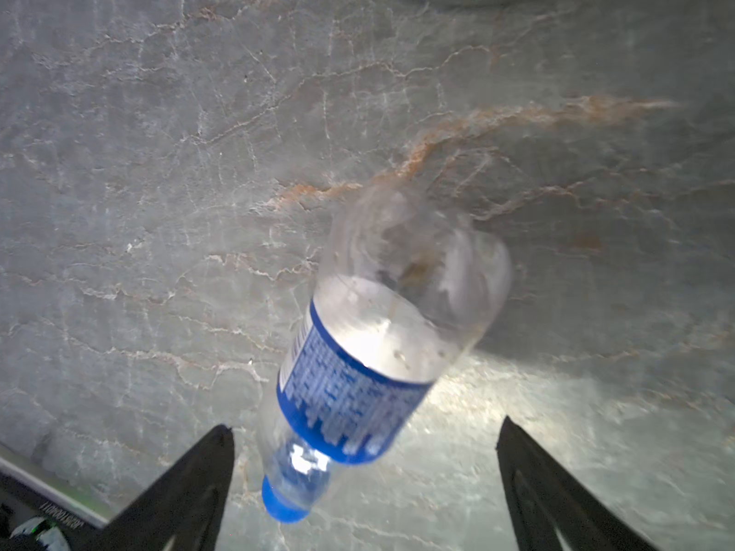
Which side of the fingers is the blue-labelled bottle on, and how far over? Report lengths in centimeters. right by 1
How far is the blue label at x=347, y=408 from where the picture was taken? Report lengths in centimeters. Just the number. 11
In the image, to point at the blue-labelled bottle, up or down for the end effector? up
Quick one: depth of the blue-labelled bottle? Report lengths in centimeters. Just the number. 10
